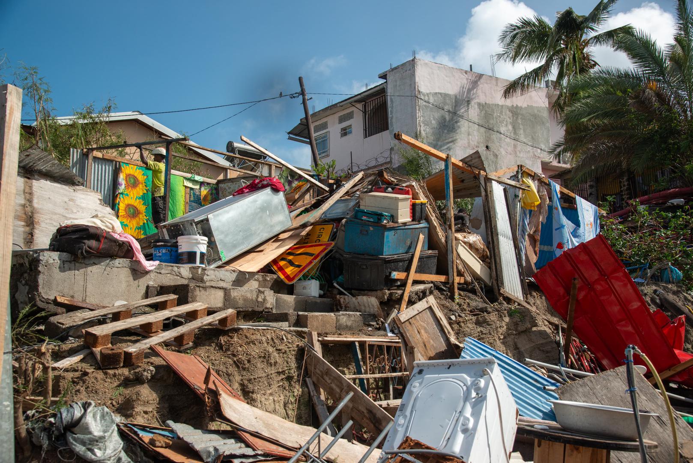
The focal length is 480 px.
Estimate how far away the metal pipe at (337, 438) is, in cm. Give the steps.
Edges: (352, 421), (319, 457)
True size ≈ 41.2 cm
Size in the image = √((352 - 319)² + (457 - 421)²) = 49 px
Distance from the camera = focal length · true size / size in the image = 480 · 41.2 / 49 = 403.6 cm
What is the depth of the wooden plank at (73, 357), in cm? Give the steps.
Edges: (54, 368), (90, 350)
True size ≈ 36.6 cm
Size in the image = √((90 - 54)² + (368 - 350)²) = 40 px
Distance from the camera = focal length · true size / size in the image = 480 · 36.6 / 40 = 439.2 cm
